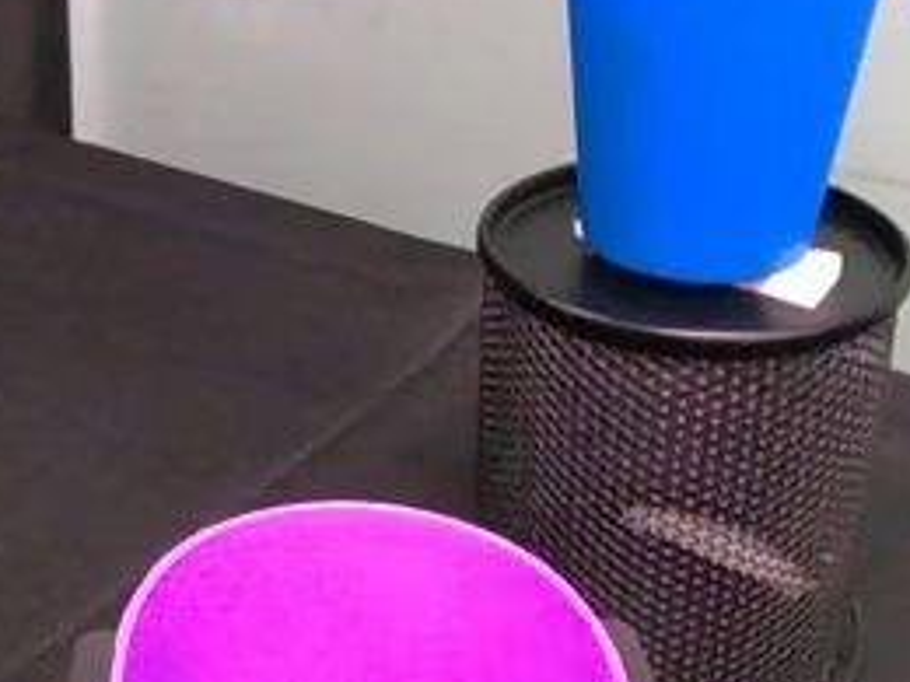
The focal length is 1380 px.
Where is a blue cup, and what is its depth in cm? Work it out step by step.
Position in the image: (733, 40)
Endpoints: (568, 47), (866, 47)
Apparent size = 866 − 568 = 298 px
Physical size ≈ 5.1 cm
Depth = focal length × physical size / apparent size = 1380 × 5.1 / 298 = 23.6 cm
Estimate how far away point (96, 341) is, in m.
0.456
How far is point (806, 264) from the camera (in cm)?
26.3
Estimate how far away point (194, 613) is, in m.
0.160
